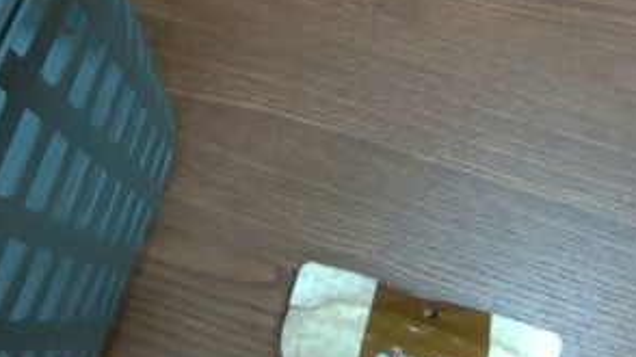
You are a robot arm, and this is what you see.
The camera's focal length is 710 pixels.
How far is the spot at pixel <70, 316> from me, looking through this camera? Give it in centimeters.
31.9 centimeters.
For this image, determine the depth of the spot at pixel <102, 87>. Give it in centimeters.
27.4 centimeters.
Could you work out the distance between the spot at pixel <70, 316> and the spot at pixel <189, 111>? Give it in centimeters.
16.2 centimeters.
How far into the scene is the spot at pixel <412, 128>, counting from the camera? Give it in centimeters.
43.0 centimeters.
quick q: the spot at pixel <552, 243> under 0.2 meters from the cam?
No.
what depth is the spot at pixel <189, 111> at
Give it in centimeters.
44.3 centimeters.
